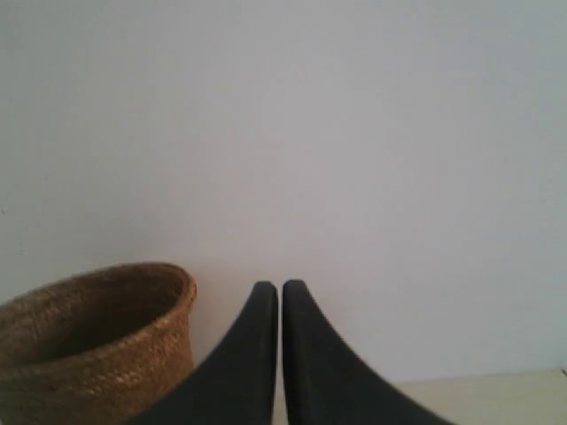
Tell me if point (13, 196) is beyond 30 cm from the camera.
yes
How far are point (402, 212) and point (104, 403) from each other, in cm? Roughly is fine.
42 cm
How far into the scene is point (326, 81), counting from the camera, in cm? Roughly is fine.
56 cm
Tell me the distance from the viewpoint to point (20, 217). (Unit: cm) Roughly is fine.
62 cm
